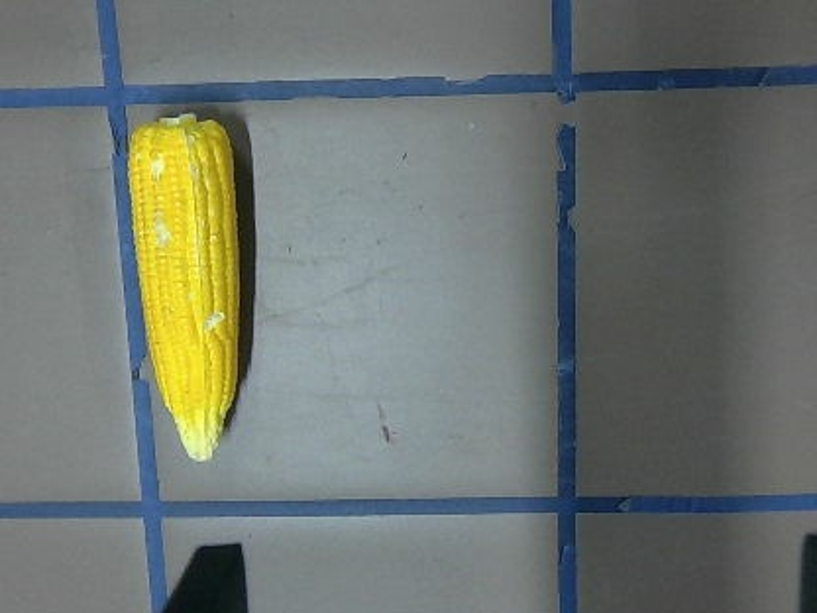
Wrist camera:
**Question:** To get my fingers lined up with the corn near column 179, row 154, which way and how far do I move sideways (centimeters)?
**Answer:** 14.5 left

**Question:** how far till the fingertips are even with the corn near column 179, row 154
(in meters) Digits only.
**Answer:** 0.293

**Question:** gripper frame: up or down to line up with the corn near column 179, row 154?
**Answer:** up

